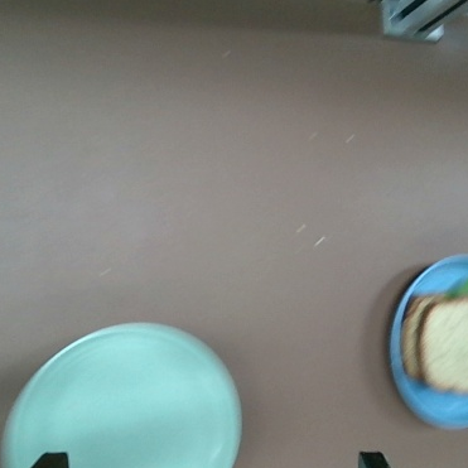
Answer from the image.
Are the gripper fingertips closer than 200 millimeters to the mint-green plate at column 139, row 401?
No.
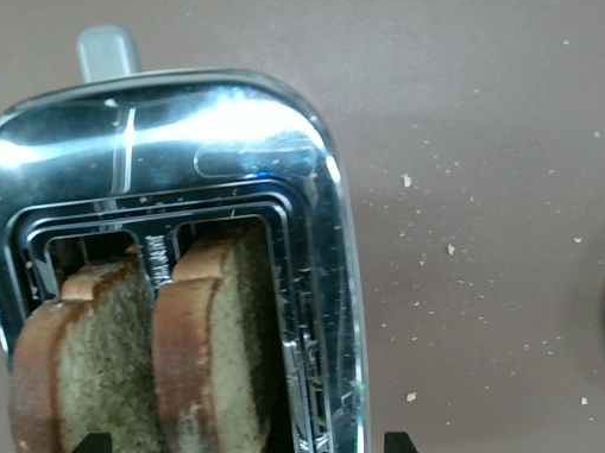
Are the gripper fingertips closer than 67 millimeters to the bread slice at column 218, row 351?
Yes.
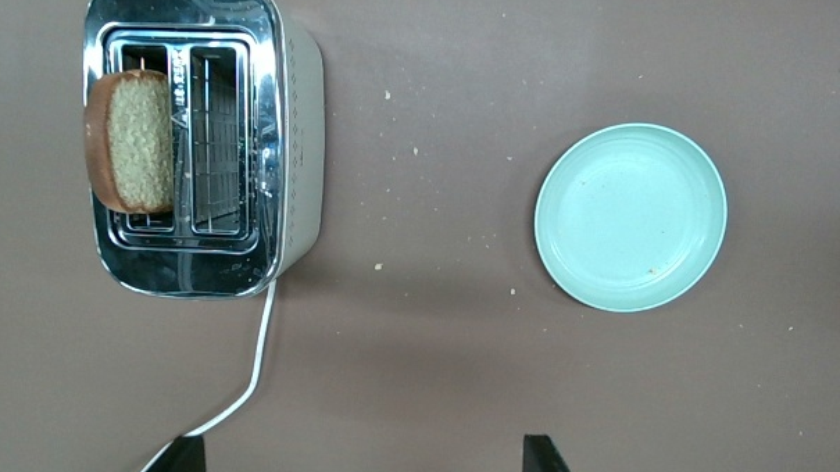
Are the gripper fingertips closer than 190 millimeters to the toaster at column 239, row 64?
No.
